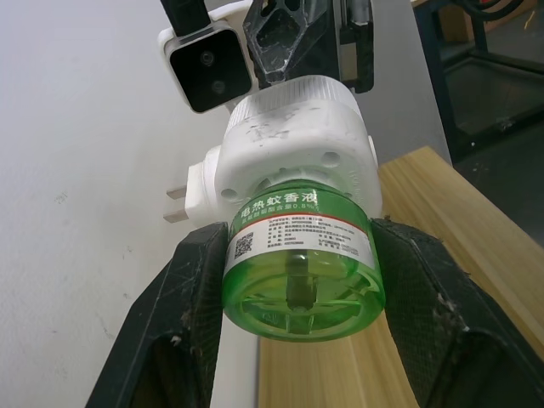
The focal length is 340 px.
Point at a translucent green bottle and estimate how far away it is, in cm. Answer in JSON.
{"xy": [291, 261], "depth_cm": 7.2}
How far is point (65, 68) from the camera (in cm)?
33.0
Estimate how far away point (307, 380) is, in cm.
32.0
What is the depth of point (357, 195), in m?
0.106
